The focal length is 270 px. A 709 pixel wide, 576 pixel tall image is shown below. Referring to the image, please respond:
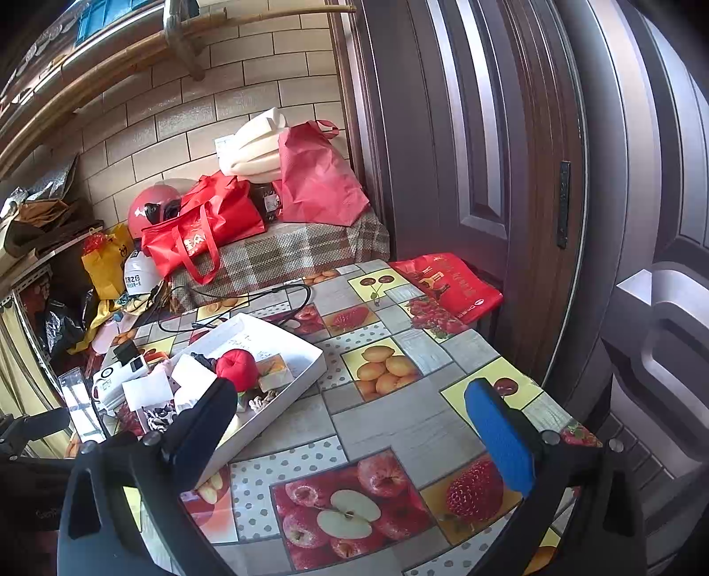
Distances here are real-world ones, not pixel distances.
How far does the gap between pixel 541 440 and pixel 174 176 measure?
1.27m

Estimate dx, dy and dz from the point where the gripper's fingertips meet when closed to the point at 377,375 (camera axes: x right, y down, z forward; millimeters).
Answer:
(41, 84, 295)

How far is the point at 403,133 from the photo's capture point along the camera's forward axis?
0.74 meters

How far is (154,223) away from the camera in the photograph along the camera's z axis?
737 millimetres

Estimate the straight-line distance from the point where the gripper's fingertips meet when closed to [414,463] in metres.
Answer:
0.23

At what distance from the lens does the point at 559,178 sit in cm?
30.9

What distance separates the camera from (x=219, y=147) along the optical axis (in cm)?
89.2

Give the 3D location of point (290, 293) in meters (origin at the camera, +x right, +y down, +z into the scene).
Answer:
(-0.162, -0.019, 0.713)

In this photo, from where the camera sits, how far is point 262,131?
0.70 m

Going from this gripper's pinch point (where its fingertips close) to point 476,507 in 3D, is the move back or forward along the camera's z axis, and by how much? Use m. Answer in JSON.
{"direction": "forward", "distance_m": 0.081}

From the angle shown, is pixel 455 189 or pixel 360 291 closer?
pixel 360 291

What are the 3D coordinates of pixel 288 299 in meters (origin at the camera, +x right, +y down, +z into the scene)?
(-0.160, -0.003, 0.685)

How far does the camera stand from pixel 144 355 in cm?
54.0

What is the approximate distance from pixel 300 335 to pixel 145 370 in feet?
1.14

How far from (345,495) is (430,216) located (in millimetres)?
865

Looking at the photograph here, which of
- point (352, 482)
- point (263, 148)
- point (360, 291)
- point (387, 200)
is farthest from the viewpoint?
point (387, 200)

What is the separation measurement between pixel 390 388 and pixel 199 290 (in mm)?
712

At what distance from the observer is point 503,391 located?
0.34 metres

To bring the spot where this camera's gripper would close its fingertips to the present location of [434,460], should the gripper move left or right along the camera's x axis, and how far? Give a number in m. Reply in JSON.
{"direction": "right", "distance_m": 0.100}

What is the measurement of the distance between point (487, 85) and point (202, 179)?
0.93 metres

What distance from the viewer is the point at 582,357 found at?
0.44 metres

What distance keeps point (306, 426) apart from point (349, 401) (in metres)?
0.07

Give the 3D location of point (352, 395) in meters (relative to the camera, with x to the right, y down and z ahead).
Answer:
(0.001, 0.144, 0.396)

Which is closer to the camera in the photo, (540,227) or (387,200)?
(540,227)

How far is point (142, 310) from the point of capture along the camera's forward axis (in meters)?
0.77

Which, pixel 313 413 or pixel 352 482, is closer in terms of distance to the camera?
pixel 352 482

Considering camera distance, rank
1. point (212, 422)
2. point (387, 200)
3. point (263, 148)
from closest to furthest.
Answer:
point (212, 422), point (263, 148), point (387, 200)
